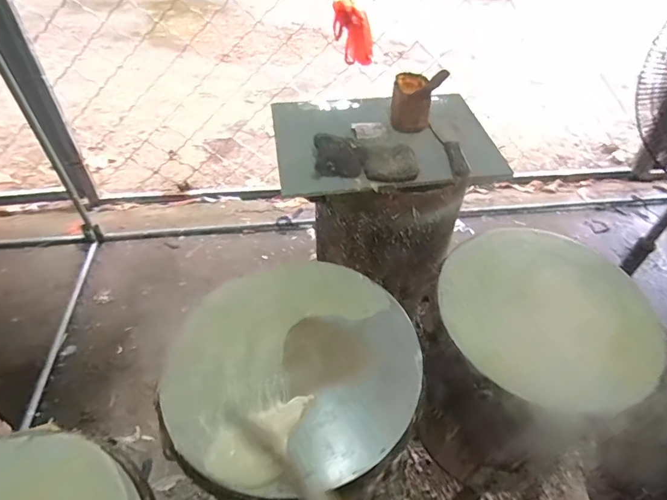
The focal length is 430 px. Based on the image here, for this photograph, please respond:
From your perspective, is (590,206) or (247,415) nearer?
(247,415)

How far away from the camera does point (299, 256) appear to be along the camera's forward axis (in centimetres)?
196.8

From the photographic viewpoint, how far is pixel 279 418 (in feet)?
1.931

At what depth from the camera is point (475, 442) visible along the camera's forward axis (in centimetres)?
86.3

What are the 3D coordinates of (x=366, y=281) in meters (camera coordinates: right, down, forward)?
(0.063, 0.057, 0.782)

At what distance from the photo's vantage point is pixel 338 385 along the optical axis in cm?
64.5

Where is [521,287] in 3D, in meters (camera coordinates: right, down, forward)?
(0.354, 0.071, 0.772)

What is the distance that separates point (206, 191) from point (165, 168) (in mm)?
330

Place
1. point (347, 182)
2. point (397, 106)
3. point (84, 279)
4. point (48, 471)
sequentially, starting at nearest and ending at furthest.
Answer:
point (48, 471) < point (347, 182) < point (397, 106) < point (84, 279)

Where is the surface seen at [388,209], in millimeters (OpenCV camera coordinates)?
(119, -85, 887)

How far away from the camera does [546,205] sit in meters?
2.203

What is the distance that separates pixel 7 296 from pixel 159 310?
2.172 ft

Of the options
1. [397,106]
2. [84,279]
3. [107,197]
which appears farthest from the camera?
[107,197]

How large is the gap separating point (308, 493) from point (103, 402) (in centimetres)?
125.0

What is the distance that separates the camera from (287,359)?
66.6cm

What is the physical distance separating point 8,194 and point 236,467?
2414 millimetres

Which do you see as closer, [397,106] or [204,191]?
[397,106]

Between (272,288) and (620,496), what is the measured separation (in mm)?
824

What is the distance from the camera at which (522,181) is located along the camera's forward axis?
8.105 feet

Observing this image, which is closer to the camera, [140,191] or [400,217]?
[400,217]

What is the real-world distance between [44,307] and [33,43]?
1160mm

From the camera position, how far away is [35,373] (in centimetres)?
161.1

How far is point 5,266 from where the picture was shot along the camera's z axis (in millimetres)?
1966
